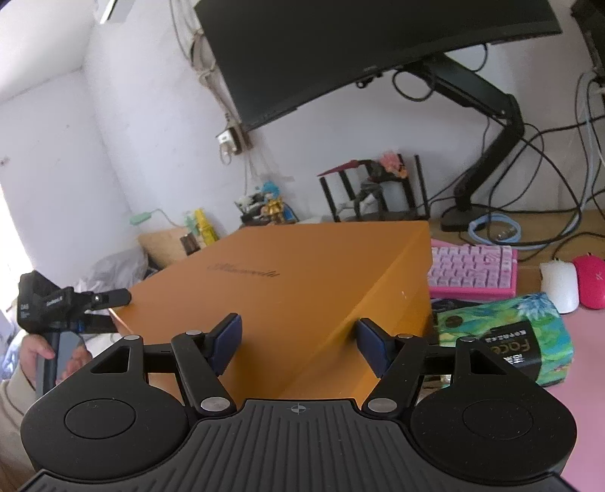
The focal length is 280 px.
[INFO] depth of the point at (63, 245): 1876 millimetres
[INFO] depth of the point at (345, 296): 151 millimetres
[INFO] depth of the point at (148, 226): 2066 millimetres
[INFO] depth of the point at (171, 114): 1140 millimetres
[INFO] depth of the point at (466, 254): 395 millimetres
